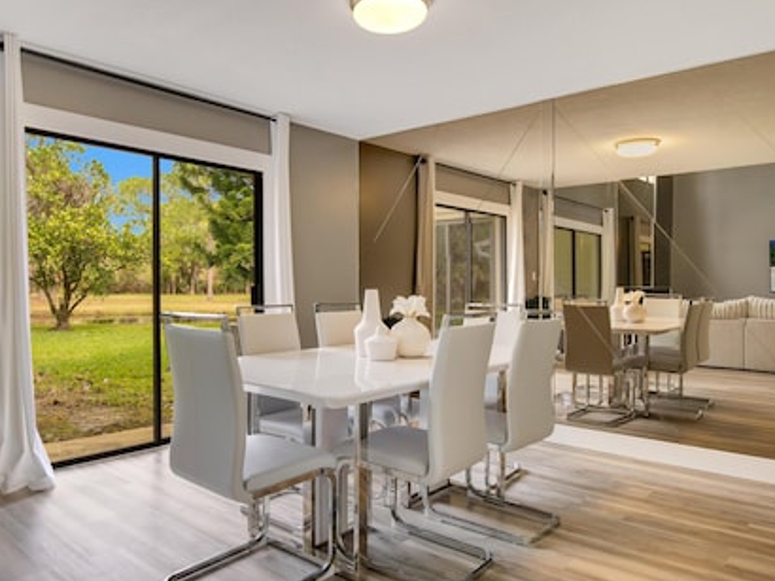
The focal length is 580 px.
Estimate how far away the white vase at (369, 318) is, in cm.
297.9
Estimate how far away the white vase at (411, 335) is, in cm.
296.1
